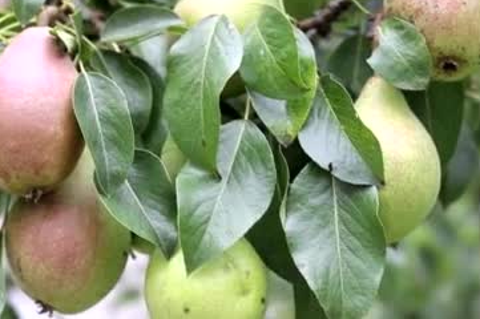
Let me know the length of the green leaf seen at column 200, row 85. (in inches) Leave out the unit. 2.8
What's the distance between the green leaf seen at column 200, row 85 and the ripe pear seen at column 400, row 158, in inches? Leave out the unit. 4.2
